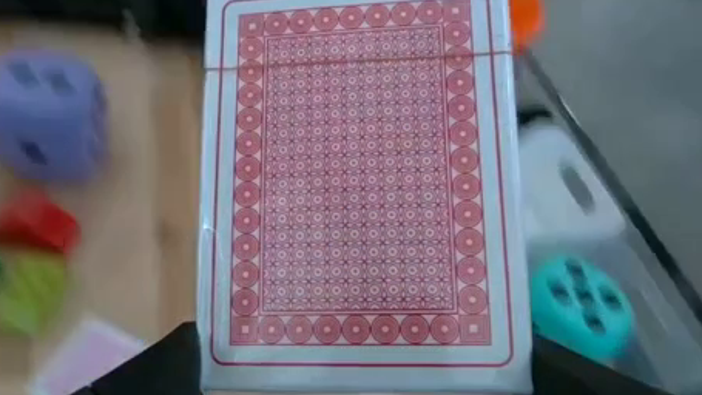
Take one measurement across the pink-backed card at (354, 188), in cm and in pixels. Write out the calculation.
Real span ~ 6.4 cm
Edges: (202, 188), (517, 188)
Span in the image = 517 - 202 = 315 px
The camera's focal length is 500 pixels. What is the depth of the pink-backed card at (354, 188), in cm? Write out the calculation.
Distance from the camera = focal length * real span / span in the image = 500 * 6.4 / 315 = 10.2 cm
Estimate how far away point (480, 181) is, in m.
0.095
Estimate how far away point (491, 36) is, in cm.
9.8
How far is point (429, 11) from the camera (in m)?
0.102
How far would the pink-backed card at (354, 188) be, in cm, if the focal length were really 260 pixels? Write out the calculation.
Distance from the camera = focal length * real span / span in the image = 260 * 6.4 / 315 = 5.3 cm
